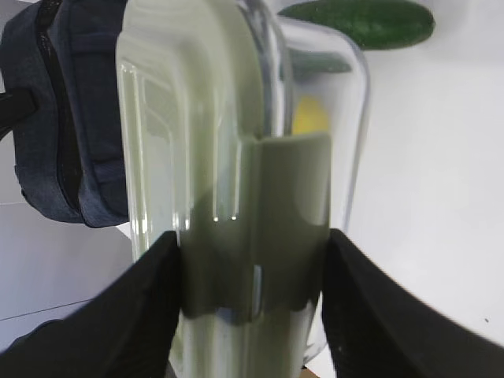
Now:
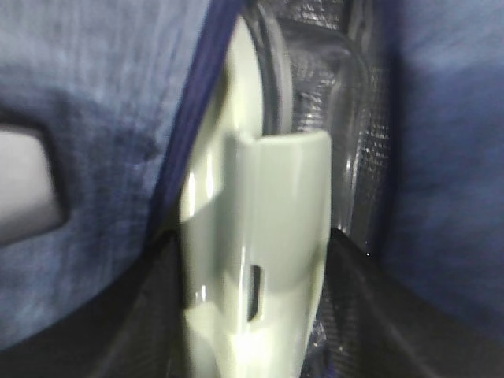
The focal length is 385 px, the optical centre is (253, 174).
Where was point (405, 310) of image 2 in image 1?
on the gripper
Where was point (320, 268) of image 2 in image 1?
moved
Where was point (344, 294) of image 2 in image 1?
on the gripper
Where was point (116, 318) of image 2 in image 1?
on the gripper
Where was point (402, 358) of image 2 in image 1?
on the gripper
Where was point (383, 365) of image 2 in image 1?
on the gripper
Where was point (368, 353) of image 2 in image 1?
on the gripper
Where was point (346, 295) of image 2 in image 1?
on the gripper
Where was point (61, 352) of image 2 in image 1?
on the gripper
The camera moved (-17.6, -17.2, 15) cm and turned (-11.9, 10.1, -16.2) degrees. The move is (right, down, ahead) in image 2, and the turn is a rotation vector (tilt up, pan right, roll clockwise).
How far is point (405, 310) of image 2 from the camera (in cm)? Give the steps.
Same point in image 1: it moves with the camera, so can't triangulate
Depth by eye ≈ 7.6 cm
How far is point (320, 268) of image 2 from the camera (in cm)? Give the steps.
Same point in image 1: it moved, so can't triangulate
Depth by eye ≈ 10.9 cm
